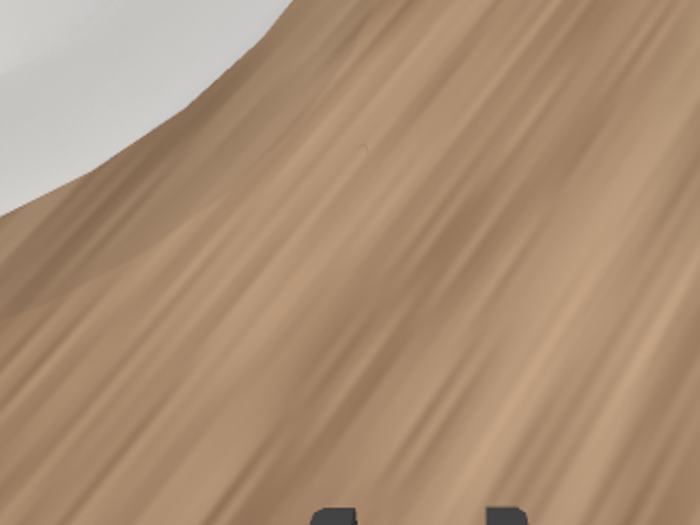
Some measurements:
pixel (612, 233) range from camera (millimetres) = 155
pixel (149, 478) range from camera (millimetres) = 151
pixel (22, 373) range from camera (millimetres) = 162
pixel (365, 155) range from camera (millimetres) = 170
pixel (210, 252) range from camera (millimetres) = 166
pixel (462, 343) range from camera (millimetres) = 151
